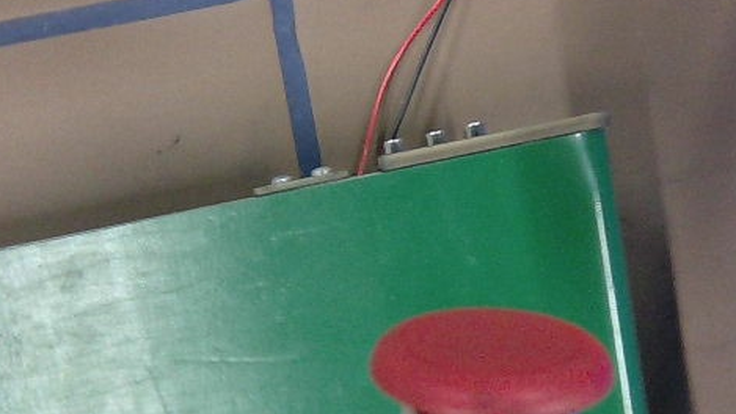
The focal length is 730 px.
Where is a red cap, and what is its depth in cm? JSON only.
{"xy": [487, 375], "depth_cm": 12.8}
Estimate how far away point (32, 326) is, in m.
0.26
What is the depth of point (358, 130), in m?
0.32
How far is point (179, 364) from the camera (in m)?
0.26
